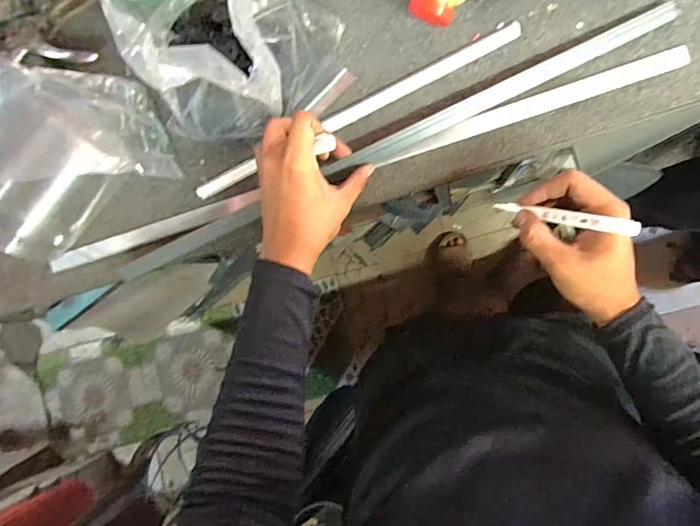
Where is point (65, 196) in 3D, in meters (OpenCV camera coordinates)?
(-0.321, -0.078, 0.540)

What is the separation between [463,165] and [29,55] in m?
0.55

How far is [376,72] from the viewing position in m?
0.49

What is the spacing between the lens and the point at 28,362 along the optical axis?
2.36 meters

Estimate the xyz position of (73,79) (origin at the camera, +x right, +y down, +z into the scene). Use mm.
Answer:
(-303, -206, 519)

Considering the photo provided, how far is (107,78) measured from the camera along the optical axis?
531mm

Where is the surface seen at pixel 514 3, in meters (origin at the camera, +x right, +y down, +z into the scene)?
(0.185, -0.291, 0.457)

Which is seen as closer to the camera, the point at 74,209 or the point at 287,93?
the point at 287,93

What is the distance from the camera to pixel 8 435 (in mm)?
2095

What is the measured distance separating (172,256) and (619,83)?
550 mm

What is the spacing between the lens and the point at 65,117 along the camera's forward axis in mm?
485

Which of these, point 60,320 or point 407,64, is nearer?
point 407,64

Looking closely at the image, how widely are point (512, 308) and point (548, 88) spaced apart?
54.0cm

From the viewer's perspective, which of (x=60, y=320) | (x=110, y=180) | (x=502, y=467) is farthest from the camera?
(x=60, y=320)

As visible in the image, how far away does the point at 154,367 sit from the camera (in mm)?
1933

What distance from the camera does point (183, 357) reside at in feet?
6.26

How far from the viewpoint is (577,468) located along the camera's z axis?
0.27m

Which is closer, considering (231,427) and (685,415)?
(685,415)

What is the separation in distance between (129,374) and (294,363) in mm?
1809

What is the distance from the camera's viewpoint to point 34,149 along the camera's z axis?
49.3 centimetres

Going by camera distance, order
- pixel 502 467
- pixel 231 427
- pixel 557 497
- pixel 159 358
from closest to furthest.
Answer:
pixel 557 497
pixel 502 467
pixel 231 427
pixel 159 358

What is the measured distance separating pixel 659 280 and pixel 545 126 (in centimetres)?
137.1

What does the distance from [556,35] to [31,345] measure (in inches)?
104.65
